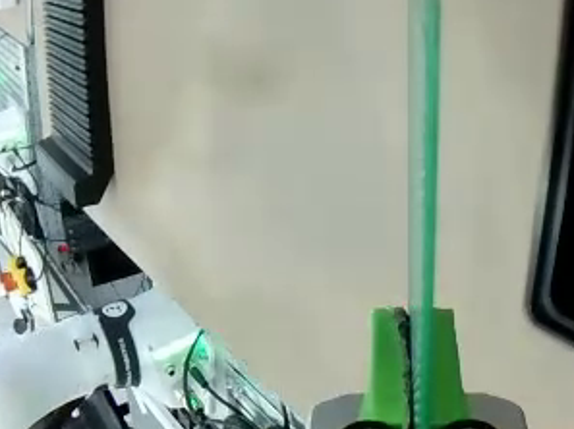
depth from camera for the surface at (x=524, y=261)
around 0.301 meters
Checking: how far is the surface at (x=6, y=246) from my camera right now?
around 2.569 meters
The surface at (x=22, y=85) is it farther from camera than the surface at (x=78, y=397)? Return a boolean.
true
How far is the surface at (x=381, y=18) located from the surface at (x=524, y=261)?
around 0.143 meters
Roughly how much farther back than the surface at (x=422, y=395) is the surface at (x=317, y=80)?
around 0.289 meters
